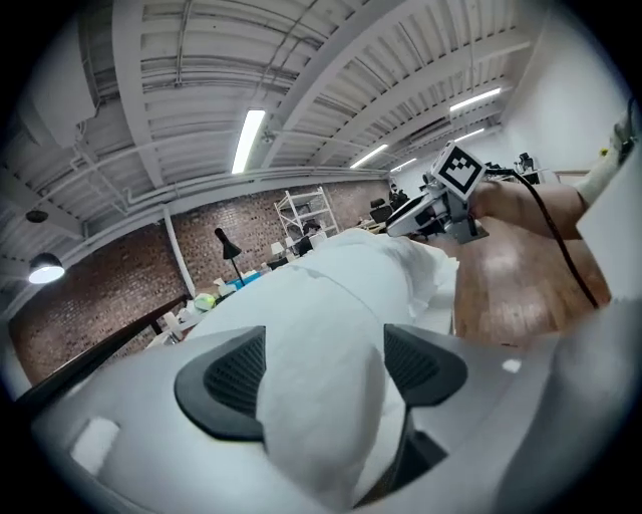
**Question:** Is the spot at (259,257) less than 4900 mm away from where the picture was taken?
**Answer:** Yes

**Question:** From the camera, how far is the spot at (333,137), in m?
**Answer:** I'd say 3.030 m.

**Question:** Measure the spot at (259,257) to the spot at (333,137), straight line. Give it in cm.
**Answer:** Best guess: 319.1 cm.

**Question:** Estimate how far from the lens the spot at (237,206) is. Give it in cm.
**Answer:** About 277.4 cm from the camera.

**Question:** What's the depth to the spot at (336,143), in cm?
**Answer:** Approximately 307.1 cm.

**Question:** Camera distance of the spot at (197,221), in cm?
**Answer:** Somewhere near 227.9 cm.

